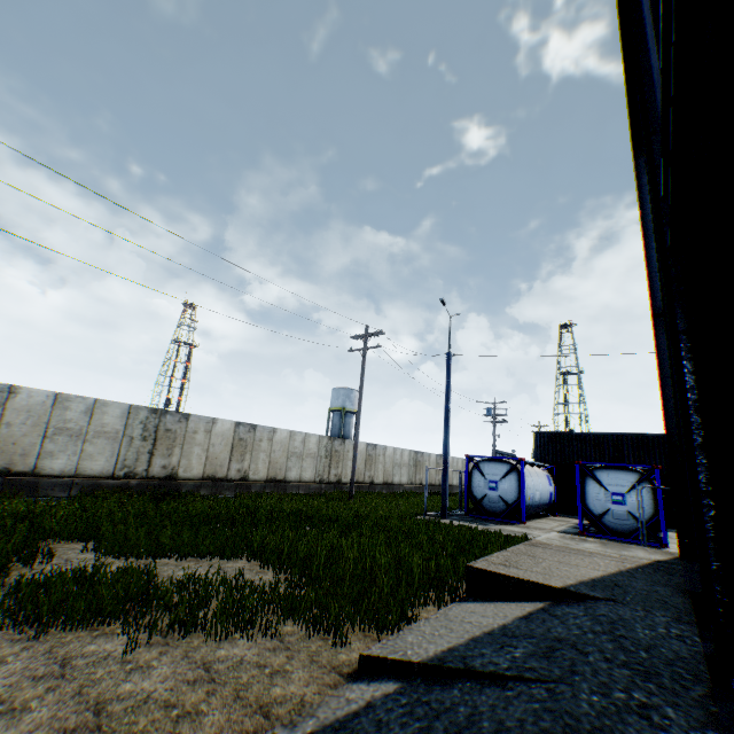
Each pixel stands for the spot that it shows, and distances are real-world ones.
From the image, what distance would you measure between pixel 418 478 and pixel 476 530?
19.8 meters

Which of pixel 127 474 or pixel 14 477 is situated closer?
pixel 14 477

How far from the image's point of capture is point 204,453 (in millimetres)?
17328

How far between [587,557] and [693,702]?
593 cm

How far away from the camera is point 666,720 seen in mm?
2590

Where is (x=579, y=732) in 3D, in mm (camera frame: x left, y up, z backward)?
(-1385, -2377, -2389)

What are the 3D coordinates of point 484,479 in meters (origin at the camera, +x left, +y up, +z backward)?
(-5.96, -5.73, -18.61)

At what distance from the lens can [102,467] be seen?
14.1 metres

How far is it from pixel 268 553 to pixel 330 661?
3.67 m

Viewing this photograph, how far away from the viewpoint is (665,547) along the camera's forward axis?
13898 millimetres

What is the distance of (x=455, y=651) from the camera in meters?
3.89

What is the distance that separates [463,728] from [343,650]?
2.37 metres

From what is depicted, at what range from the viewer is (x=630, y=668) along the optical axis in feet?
10.8

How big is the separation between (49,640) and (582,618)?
20.6ft

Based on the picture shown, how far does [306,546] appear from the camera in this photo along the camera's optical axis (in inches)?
308

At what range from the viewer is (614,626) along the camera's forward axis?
4238mm

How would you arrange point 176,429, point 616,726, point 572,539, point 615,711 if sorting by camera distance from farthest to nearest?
point 176,429, point 572,539, point 615,711, point 616,726

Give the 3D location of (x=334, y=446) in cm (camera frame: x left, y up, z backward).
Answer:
(216, -528, -2430)

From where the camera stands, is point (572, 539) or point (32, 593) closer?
point (32, 593)

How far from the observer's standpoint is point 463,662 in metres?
3.60

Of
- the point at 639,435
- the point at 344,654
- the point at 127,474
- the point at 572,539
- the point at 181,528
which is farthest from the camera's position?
the point at 639,435

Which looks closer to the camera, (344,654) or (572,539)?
(344,654)

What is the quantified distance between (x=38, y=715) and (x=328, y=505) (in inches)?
518
